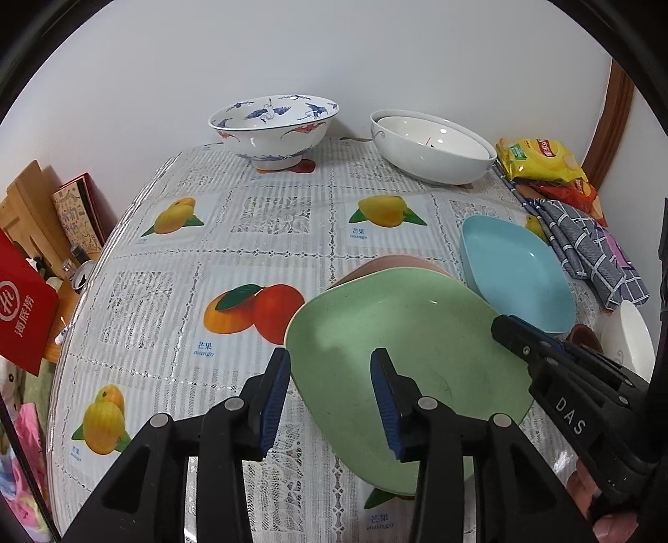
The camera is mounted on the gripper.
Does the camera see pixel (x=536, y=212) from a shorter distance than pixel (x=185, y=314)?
Nope.
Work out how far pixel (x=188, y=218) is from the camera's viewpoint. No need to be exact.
10 inches from the camera.
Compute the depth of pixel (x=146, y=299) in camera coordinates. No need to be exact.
8 inches or so.
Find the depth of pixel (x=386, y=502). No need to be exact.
I'd say 5 inches.
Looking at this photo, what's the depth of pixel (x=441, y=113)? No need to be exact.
Roughly 14 inches.
